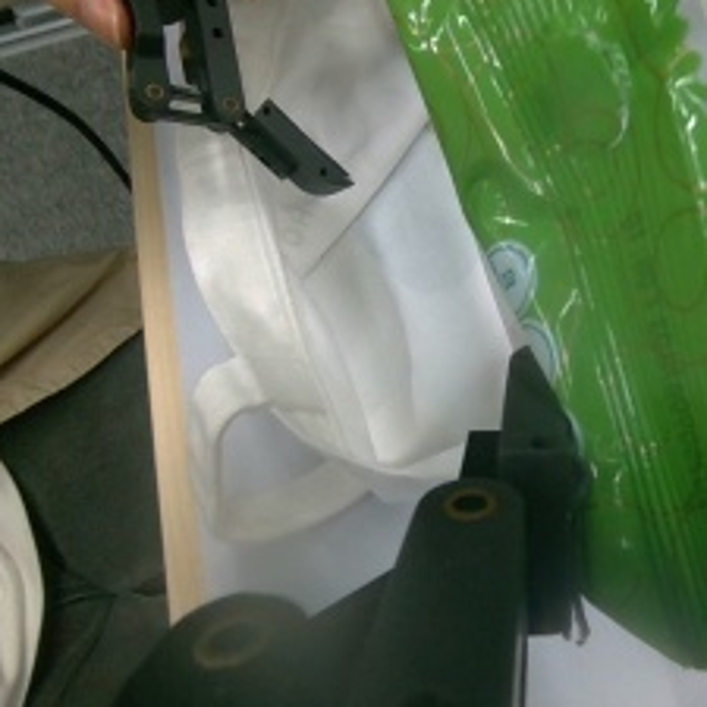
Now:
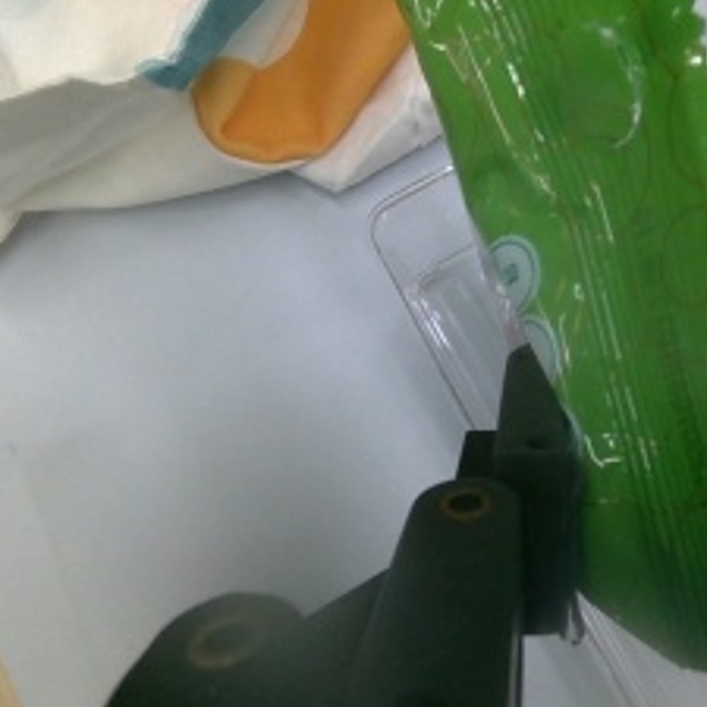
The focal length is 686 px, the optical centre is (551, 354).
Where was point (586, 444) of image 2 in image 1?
moved
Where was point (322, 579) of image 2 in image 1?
out of view
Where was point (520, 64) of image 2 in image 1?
moved
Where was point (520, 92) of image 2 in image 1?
moved
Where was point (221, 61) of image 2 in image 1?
hidden
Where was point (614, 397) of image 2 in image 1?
moved
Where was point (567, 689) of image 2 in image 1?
out of view
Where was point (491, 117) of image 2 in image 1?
moved
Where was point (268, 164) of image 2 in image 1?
hidden
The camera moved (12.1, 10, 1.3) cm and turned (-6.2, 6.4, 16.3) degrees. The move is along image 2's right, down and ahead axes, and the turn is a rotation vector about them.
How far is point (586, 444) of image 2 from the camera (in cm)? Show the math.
In image 1: it moved, so can't triangulate
Depth by eye ≈ 8.5 cm
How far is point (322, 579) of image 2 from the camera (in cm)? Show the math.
In image 1: out of view, so can't triangulate
Depth by eye ≈ 26.4 cm
